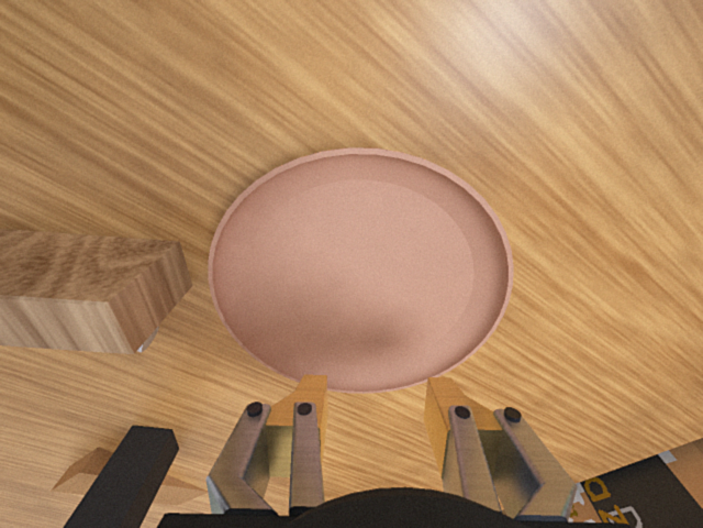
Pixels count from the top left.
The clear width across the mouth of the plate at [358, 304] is 126 millimetres.
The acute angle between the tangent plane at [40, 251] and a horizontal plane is 90 degrees.
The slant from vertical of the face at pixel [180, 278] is 0 degrees.
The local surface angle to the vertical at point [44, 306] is 88 degrees.
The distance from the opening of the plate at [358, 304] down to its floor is 9 millimetres.
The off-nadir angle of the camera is 32 degrees.
